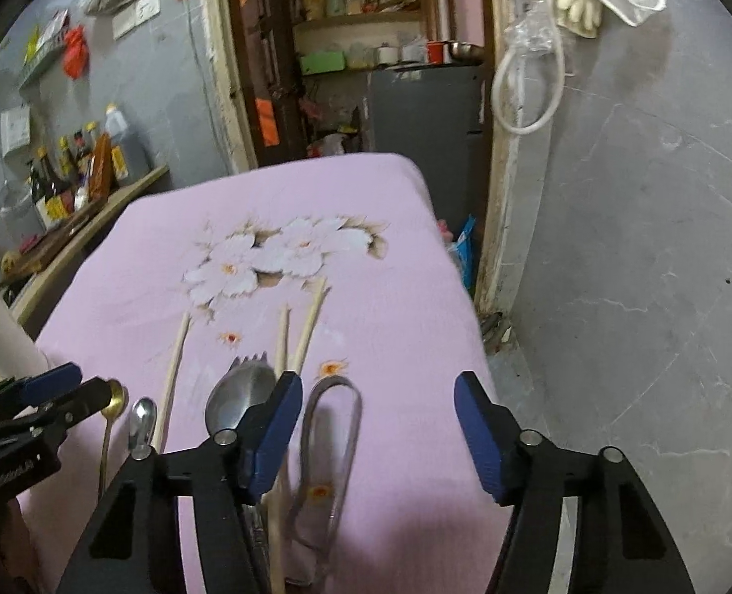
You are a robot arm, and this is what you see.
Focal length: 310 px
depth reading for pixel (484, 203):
89.2 centimeters
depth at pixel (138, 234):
32.7 centimeters
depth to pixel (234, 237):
28.4 centimeters
